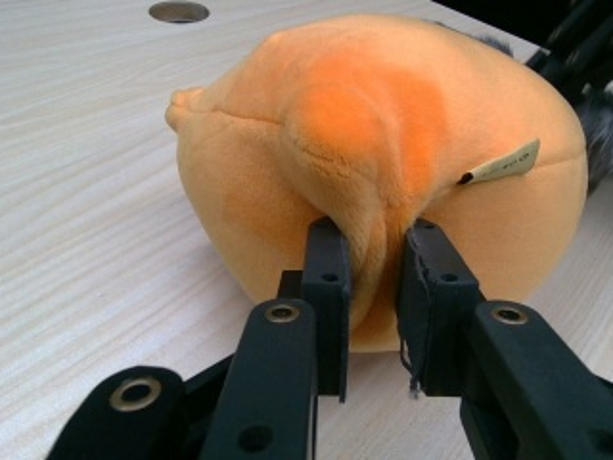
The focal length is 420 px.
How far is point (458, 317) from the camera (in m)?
0.072
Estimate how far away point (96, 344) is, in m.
0.153
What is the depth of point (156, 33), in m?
0.328
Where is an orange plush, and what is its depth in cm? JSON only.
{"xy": [341, 129], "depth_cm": 8.2}
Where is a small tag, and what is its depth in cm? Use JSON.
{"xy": [512, 165], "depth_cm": 9.5}
